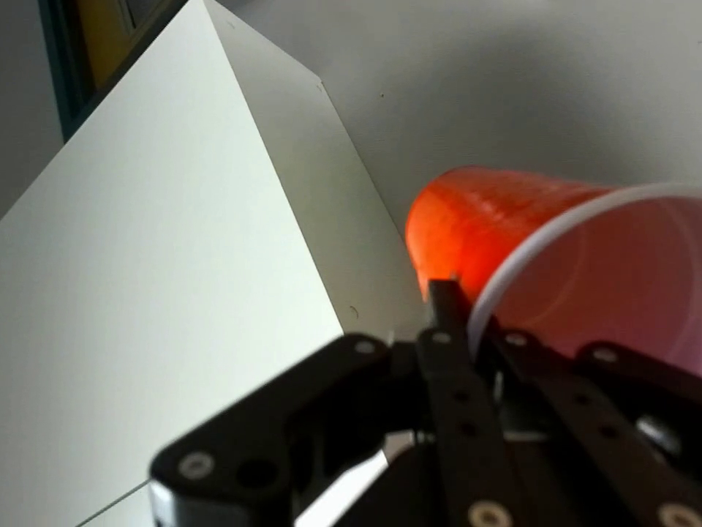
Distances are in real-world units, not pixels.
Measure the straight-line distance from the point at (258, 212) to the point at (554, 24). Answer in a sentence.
The distance of the point at (258, 212) from the point at (554, 24) is about 19.4 inches.
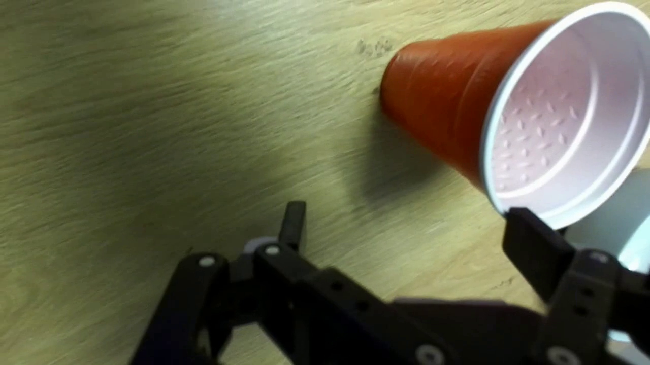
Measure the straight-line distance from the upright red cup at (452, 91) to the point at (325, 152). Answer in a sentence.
The distance of the upright red cup at (452, 91) from the point at (325, 152) is about 4.3 inches.
